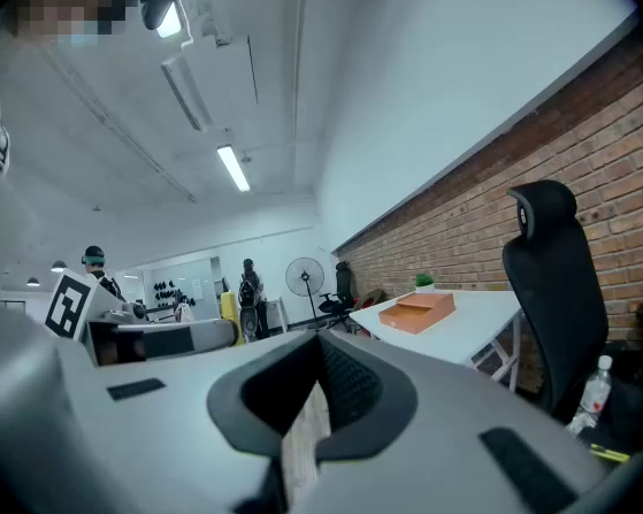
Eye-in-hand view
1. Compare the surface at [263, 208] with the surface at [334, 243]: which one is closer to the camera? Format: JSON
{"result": "surface at [334, 243]"}
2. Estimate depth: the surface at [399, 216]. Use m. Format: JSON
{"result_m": 1.50}
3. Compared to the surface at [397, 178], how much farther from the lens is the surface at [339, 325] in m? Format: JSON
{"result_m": 1.94}
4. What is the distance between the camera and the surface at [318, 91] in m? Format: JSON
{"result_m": 1.64}
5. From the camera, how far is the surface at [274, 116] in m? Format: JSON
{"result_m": 1.98}
